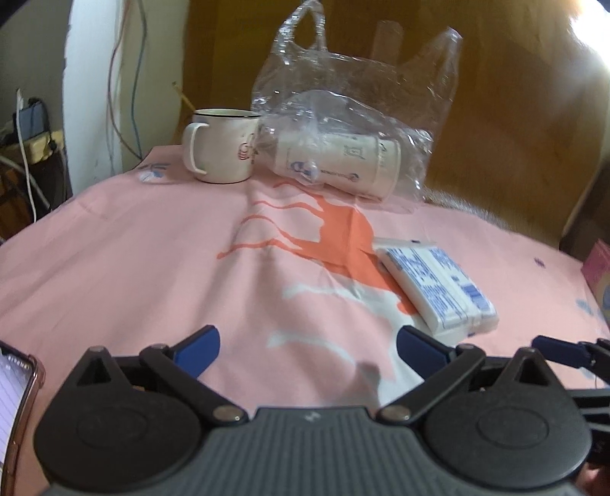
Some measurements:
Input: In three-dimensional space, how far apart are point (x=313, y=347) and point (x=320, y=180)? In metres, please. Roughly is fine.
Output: Close to 0.24 metres.
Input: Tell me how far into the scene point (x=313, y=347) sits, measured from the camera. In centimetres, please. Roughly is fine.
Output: Roughly 14 centimetres.
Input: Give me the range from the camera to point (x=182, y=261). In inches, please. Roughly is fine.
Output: Its depth is about 7 inches.
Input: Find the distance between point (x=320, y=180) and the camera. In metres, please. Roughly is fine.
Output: It's roughly 0.33 metres from the lens.
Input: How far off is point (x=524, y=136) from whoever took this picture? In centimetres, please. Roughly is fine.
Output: It's about 33 centimetres away.
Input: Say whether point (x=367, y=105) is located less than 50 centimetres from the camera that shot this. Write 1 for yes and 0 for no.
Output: 1
